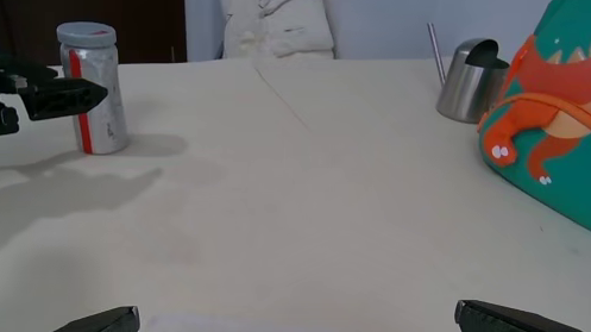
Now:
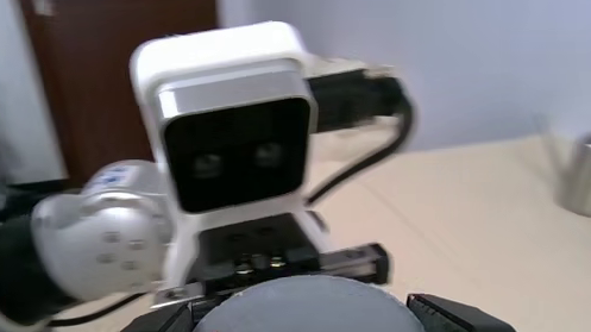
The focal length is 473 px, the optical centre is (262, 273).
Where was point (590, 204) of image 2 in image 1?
[460, 109]
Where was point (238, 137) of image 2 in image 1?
out of view
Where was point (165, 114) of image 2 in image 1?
out of view
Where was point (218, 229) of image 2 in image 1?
out of view
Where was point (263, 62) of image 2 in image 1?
out of view
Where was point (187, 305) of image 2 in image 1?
on the gripper
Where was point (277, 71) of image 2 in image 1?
out of view
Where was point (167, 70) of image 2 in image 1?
out of view
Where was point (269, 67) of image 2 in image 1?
out of view
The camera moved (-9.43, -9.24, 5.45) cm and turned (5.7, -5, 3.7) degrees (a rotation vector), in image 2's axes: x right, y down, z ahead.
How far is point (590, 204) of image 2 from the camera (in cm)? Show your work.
Match in image 1: (460, 109)
Lens distortion: too large to triangulate
Estimated depth ≈ 56.5 cm
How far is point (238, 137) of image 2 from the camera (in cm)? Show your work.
Match in image 1: out of view, so can't triangulate
Estimated depth ≈ 12.9 cm
